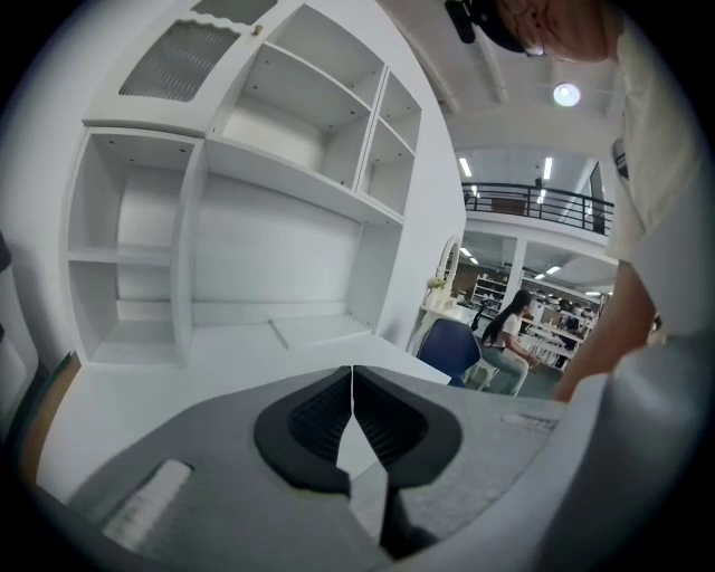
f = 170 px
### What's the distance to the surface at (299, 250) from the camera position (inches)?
Approx. 26.2in.

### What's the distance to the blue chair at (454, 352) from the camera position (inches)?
Approx. 39.6in.

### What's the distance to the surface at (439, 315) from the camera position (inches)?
Approx. 60.2in.

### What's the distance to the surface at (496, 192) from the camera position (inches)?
Approx. 123.9in.

